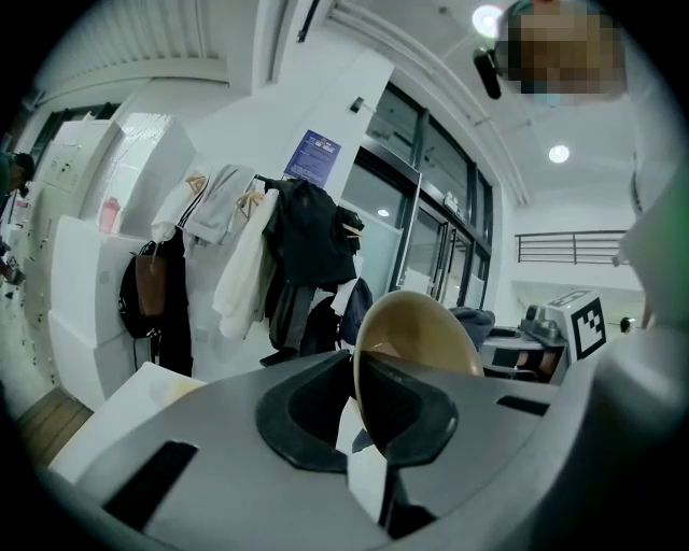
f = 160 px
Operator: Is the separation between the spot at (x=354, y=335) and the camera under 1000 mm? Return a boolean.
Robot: true
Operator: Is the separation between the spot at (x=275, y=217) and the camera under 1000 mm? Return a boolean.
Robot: true
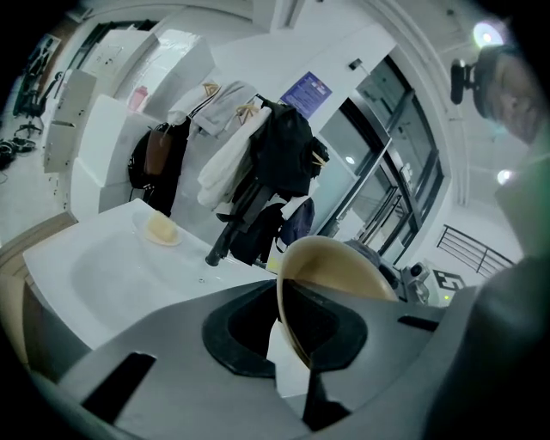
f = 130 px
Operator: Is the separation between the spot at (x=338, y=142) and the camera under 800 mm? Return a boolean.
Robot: false
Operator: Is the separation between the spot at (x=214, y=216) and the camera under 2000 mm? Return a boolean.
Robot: true
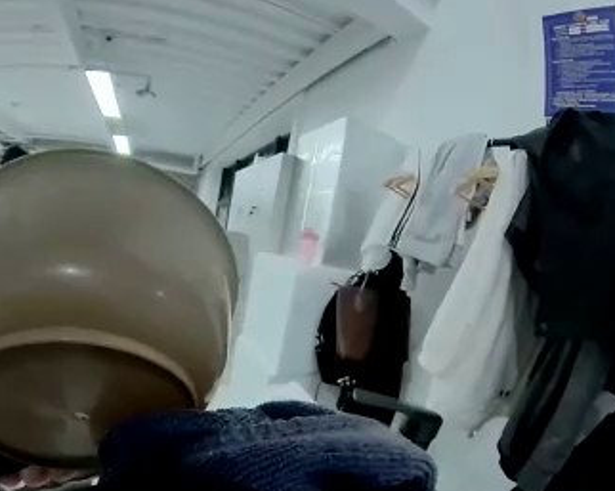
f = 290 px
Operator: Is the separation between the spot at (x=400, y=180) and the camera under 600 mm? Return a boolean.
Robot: false
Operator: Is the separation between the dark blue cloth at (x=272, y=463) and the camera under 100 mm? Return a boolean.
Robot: true
